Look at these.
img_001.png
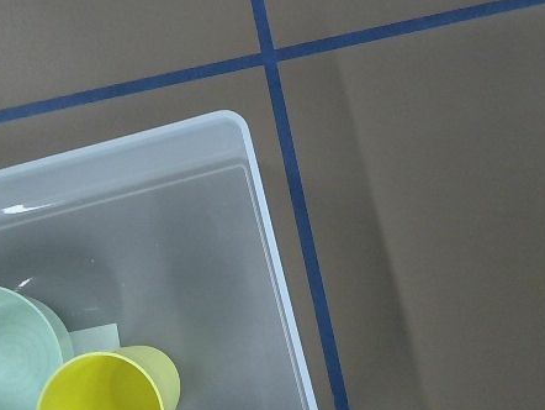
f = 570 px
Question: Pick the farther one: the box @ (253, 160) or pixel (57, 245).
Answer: pixel (57, 245)

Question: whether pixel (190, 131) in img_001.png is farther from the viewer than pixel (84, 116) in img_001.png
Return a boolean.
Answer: False

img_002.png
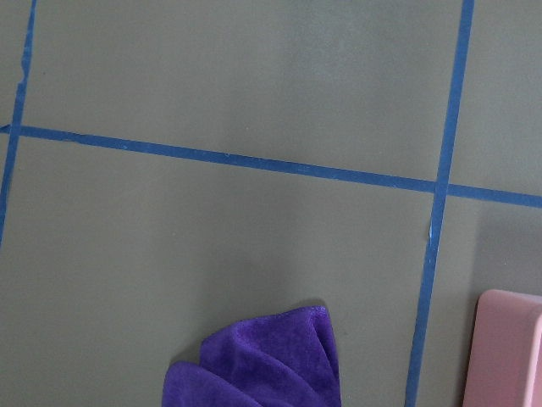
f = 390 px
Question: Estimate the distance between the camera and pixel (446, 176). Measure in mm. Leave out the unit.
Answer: 338

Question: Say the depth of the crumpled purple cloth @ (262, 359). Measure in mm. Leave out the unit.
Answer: 311

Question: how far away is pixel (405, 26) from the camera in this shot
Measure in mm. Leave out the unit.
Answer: 344

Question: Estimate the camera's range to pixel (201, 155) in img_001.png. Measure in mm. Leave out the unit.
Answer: 420

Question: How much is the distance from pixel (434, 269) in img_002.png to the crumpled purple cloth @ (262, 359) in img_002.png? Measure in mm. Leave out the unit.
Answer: 164

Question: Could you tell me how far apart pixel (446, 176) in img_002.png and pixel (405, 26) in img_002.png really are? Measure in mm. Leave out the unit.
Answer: 137

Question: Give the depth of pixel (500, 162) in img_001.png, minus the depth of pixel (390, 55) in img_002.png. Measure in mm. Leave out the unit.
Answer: 67

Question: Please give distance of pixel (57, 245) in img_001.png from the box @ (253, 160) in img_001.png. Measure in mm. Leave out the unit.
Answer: 191

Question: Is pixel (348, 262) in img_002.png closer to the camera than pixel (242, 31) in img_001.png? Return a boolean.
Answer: True

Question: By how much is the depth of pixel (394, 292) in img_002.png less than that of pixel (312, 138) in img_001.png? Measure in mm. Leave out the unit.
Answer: 85

